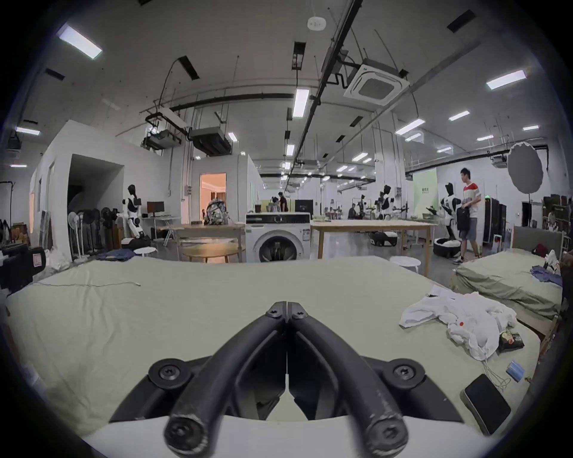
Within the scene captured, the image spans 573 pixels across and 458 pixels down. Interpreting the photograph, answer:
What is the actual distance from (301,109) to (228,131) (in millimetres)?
5396

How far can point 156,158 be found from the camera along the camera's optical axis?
15.008ft

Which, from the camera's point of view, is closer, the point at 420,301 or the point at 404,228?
the point at 420,301

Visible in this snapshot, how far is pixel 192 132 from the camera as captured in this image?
4.40 meters

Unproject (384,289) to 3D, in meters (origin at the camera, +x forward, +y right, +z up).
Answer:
(0.577, 0.391, -0.242)

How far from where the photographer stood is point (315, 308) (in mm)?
499

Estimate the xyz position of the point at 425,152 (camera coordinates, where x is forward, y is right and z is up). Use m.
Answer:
(6.359, 7.351, 4.045)

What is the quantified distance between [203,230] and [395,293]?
1.61m

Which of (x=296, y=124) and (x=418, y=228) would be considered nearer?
(x=418, y=228)

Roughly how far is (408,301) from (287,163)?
28.022 feet

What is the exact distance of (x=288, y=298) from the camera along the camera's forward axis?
0.57m

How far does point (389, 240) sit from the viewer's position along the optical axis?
3.71 m

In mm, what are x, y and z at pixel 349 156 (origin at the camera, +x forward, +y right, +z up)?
(8193, 3387, 3889)

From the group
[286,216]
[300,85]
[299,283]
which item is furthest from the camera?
[300,85]

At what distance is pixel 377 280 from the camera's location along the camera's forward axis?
669 millimetres

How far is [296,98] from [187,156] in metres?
4.68

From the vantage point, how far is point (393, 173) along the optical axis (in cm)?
560.3

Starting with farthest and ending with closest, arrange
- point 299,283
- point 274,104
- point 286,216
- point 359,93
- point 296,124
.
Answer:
point 296,124
point 274,104
point 359,93
point 286,216
point 299,283

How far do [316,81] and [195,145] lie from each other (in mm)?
4351

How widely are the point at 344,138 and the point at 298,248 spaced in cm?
919.3

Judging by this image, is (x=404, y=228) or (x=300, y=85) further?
(x=300, y=85)

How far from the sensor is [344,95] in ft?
8.71

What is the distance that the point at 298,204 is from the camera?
826.1 centimetres
